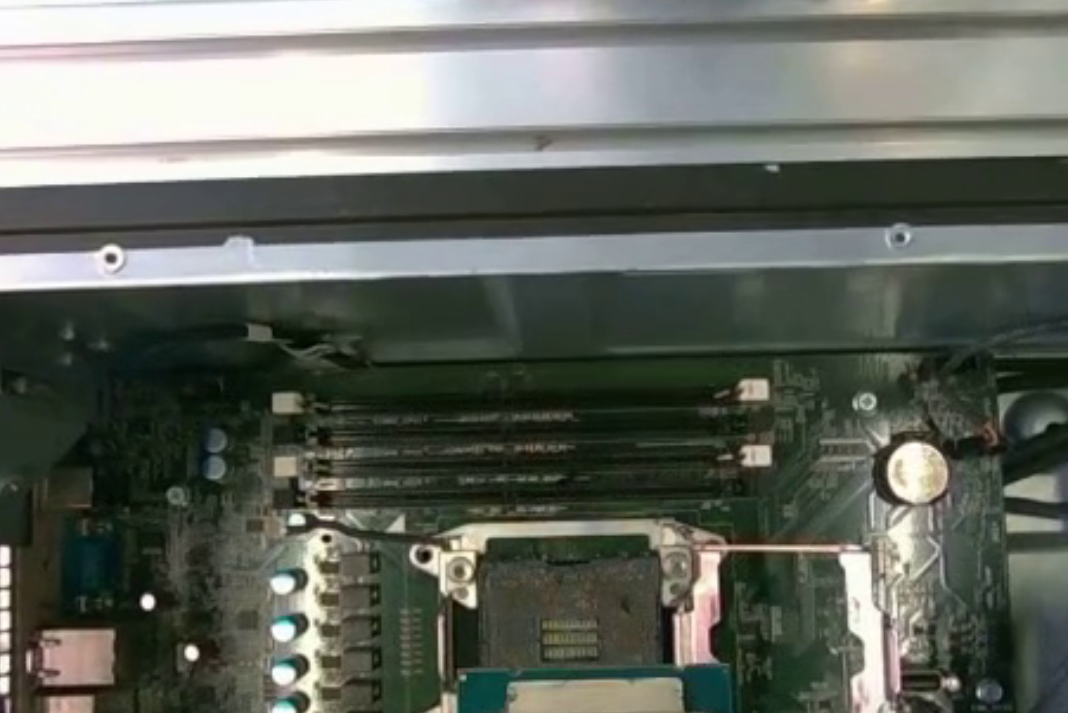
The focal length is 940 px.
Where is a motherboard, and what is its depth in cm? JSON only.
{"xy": [297, 546], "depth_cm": 30.9}
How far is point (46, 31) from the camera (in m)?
0.35
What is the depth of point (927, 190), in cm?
16.3
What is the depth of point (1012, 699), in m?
0.30
